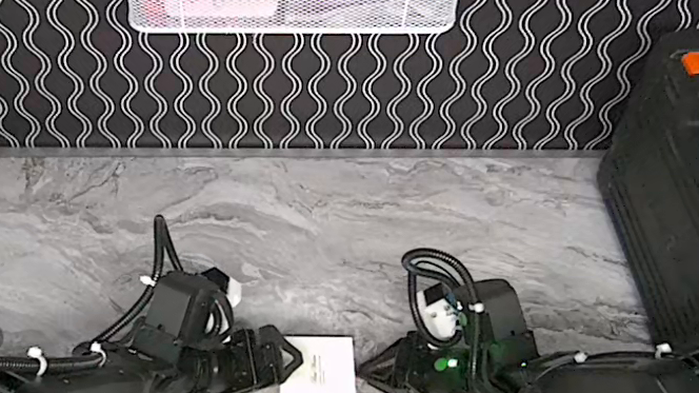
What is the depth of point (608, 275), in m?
1.090
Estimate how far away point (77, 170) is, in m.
1.210
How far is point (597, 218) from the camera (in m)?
1.153
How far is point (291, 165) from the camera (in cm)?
121.7
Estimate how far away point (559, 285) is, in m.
1.082
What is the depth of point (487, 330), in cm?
79.7
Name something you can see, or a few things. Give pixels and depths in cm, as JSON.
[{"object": "black plastic tool case", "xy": [687, 177], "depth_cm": 92.2}]
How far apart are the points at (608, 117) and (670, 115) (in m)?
0.286
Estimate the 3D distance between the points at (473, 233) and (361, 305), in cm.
21.4
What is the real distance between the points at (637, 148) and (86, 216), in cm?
77.4
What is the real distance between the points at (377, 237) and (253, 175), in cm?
21.8
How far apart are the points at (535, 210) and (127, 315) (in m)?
0.674
